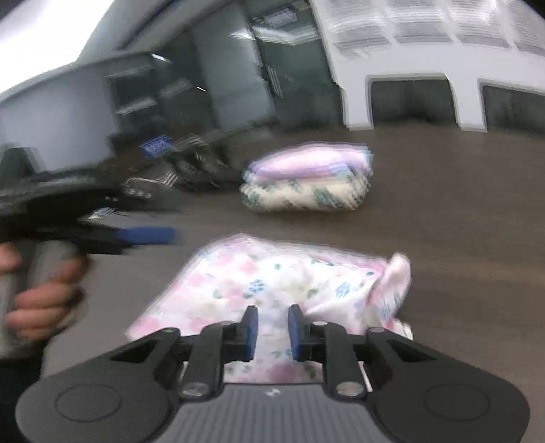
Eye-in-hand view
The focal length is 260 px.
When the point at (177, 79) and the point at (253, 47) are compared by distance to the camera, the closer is the point at (253, 47).
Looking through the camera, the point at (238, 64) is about 11 ft away.
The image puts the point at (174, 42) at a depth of 11 ft.
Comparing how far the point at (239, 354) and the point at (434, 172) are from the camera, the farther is the point at (434, 172).
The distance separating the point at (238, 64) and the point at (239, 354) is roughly 13 ft.
